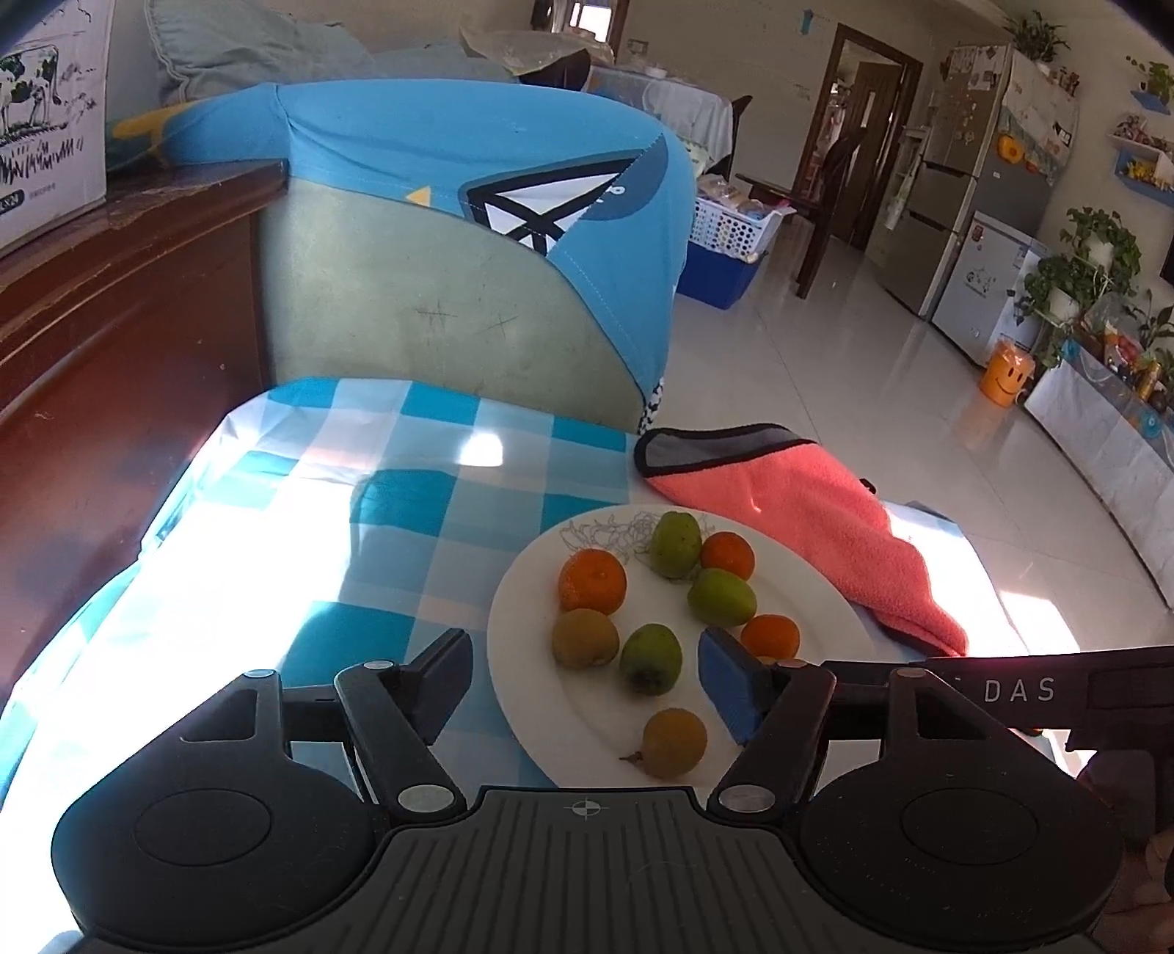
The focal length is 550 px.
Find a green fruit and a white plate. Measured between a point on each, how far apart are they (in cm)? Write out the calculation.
Green fruit: pixel (650, 660), depth ~ 22.6 cm
White plate: pixel (577, 723), depth ~ 21.4 cm
Gap across the image ~ 3.9 cm
Depth gap = 22.6 - 21.4 = 1.2 cm
Total distance = sqrt(gap across the image**2 + depth gap**2) = sqrt(3.9**2 + 1.2**2) = 4.1 cm
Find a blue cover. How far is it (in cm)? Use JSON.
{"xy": [580, 177], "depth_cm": 30.1}
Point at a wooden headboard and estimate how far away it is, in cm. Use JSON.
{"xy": [132, 332], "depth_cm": 20.5}
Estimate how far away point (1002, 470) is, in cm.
136.6
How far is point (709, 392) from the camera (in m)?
1.218
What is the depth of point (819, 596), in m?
0.294
